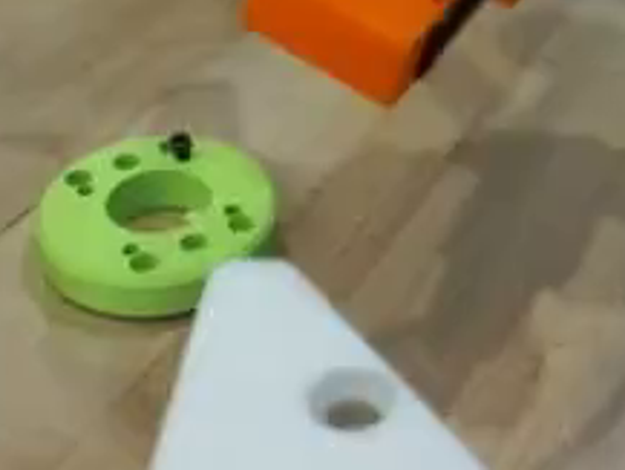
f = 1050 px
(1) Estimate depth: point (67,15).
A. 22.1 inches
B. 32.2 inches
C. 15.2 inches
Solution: A. 22.1 inches
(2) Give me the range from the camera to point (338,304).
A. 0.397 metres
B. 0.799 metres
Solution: A. 0.397 metres
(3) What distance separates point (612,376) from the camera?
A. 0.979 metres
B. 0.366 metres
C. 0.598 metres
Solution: B. 0.366 metres
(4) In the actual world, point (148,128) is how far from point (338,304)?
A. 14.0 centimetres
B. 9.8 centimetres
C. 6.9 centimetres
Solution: A. 14.0 centimetres
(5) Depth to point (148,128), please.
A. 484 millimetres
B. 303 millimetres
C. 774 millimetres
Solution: A. 484 millimetres
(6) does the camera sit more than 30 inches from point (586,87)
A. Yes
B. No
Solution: B. No
